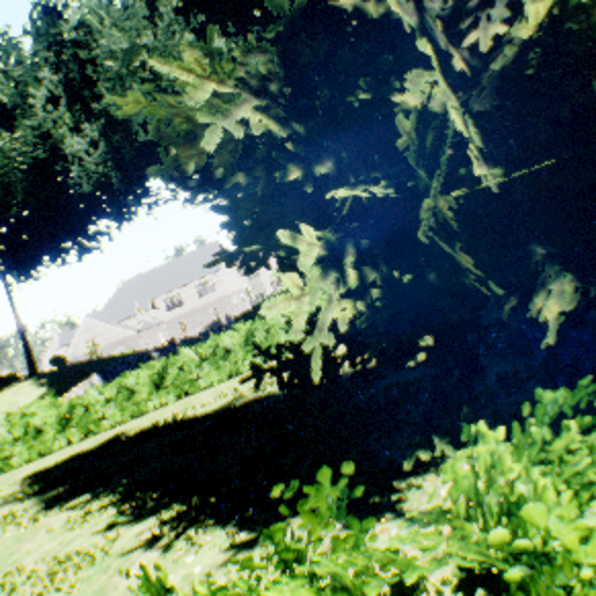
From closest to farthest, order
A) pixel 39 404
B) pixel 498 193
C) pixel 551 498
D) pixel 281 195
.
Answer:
pixel 551 498, pixel 498 193, pixel 281 195, pixel 39 404

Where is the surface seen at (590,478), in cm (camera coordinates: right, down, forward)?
(75, 45, 176)

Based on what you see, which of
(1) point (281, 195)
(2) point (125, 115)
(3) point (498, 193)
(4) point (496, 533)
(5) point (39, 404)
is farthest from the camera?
(5) point (39, 404)

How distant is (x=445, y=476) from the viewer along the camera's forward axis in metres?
2.22

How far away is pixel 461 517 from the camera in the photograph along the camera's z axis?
206cm

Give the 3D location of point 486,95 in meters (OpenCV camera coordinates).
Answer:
(2.01, -2.18, 6.74)

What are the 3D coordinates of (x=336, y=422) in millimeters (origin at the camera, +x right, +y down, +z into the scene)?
(740, 2245, 12755)

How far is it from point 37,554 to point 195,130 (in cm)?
912

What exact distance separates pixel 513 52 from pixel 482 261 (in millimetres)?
2534

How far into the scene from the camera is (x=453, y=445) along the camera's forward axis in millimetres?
8921

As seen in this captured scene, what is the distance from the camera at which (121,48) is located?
1373 inches

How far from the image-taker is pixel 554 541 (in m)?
1.59

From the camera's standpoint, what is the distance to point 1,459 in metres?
30.6

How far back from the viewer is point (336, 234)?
7.87 metres

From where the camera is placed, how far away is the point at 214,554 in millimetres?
8913

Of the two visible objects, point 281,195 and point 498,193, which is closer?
point 498,193

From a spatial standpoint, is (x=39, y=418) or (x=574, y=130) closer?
(x=574, y=130)

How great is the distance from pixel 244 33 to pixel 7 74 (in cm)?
5182

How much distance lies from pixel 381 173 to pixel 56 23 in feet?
121

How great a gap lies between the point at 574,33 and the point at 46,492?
61.0ft

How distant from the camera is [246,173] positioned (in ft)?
28.8

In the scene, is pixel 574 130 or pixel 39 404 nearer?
pixel 574 130

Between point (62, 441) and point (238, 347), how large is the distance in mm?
8807
